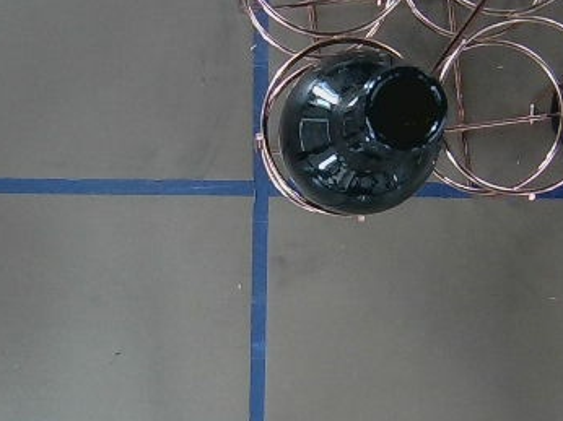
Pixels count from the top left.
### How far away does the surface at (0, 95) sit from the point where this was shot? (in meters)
That's 0.485 meters.

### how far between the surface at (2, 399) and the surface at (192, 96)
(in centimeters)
approx 23.6 centimeters

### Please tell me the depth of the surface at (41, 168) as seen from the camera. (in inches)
About 19.2 inches.

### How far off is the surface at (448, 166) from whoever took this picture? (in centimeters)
49.0 centimeters or so.

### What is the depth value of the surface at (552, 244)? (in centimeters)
I'd estimate 49.2 centimeters.

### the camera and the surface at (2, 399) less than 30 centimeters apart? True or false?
False

